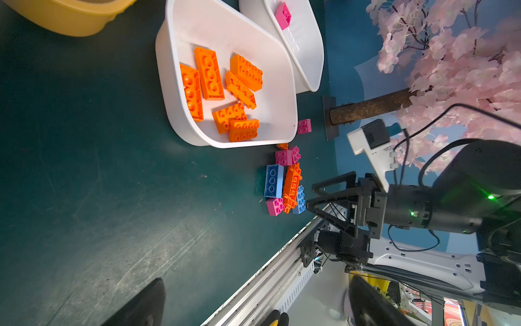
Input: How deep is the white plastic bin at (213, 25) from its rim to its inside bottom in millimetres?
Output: 62 millimeters
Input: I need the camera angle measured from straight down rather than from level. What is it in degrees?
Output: 50°
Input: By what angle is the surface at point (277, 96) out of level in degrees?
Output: 80°
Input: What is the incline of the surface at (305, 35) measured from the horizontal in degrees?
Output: 74°
